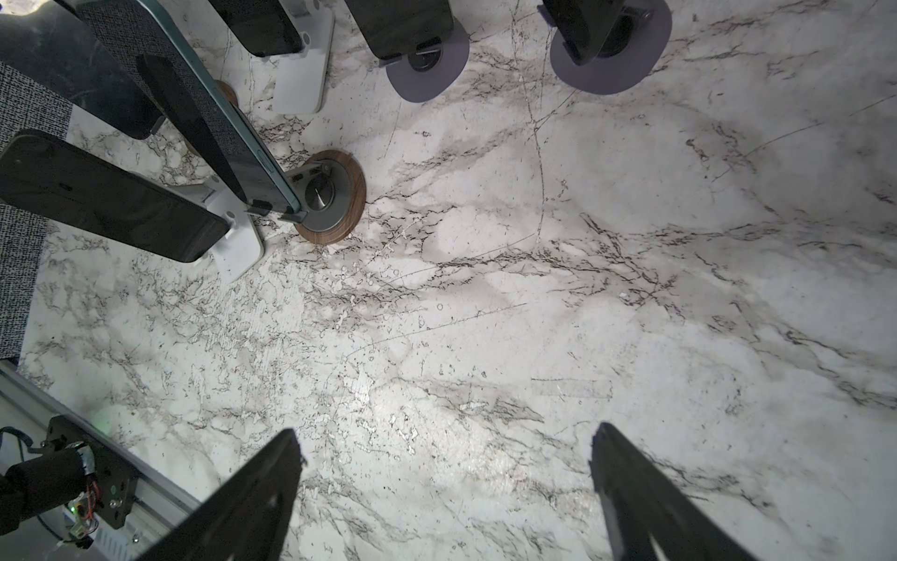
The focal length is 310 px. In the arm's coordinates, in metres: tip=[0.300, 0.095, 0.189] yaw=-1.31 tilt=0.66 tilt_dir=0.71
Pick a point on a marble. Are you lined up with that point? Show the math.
Marble: at (630, 260)
Where the gripper would land if it went straight down: (500, 359)
Gap right in the picture ≈ 0.099 m
Gap up in the picture ≈ 0.073 m
Picture right, in the arm's axes = (cos(yaw), sin(yaw)) = (cos(-1.31), sin(-1.31)) = (0.258, -0.966)
Picture up, in the arm's axes = (-sin(yaw), cos(yaw)) = (0.966, 0.258)
Move = gap right × picture right + gap up × picture up = 0.099 × (0.258, -0.966) + 0.073 × (0.966, 0.258) = (0.096, -0.077) m
New position = tip + move = (0.300, 0.095) + (0.096, -0.077) = (0.396, 0.018) m
Distance to move = √(0.096² + (-0.077)²) = 0.123 m
Lined up (within 0.02 m)? 0.123 ≥ 0.02, so no
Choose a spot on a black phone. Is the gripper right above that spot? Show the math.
Black phone: at (70, 182)
Where the gripper would land if it went straight down: (500, 359)
Gap right in the picture ≈ -0.324 m
Gap up in the picture ≈ 0.137 m
Picture right, in the arm's axes = (cos(yaw), sin(yaw)) = (cos(-1.31), sin(-1.31)) = (0.258, -0.966)
Picture up, in the arm's axes = (-sin(yaw), cos(yaw)) = (0.966, 0.258)
Move = gap right × picture right + gap up × picture up = -0.324 × (0.258, -0.966) + 0.137 × (0.966, 0.258) = (0.049, 0.348) m
New position = tip + move = (0.300, 0.095) + (0.049, 0.348) = (0.349, 0.443) m
Distance to move = √(0.049² + 0.348²) = 0.351 m
Lined up (within 0.02 m)? 0.351 ≥ 0.02, so no
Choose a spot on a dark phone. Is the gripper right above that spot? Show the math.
Dark phone: at (257, 20)
Where the gripper would land if it went straight down: (500, 359)
Gap right in the picture ≈ -0.208 m
Gap up in the picture ≈ 0.294 m
Picture right, in the arm's axes = (cos(yaw), sin(yaw)) = (cos(-1.31), sin(-1.31)) = (0.258, -0.966)
Picture up, in the arm's axes = (-sin(yaw), cos(yaw)) = (0.966, 0.258)
Move = gap right × picture right + gap up × picture up = -0.208 × (0.258, -0.966) + 0.294 × (0.966, 0.258) = (0.230, 0.277) m
New position = tip + move = (0.300, 0.095) + (0.230, 0.277) = (0.530, 0.372) m
Distance to move = √(0.230² + 0.277²) = 0.360 m
Lined up (within 0.02 m)? 0.360 ≥ 0.02, so no
